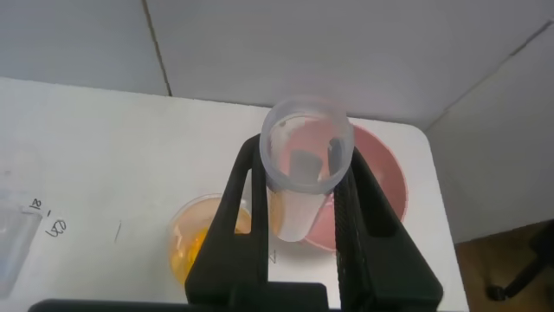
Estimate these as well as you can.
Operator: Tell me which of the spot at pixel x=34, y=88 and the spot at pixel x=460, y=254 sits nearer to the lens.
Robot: the spot at pixel x=34, y=88
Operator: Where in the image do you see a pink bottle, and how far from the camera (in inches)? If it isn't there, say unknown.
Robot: unknown
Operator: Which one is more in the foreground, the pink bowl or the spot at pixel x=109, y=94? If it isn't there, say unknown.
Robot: the pink bowl
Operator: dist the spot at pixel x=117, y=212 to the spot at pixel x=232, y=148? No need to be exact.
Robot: approx. 6 inches
